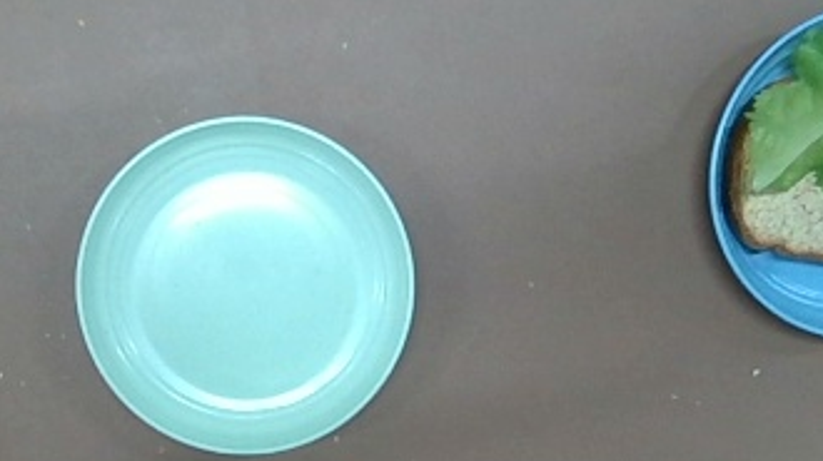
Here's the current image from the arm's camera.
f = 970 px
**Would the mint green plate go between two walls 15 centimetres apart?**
no

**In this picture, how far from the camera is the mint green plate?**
58.4 centimetres

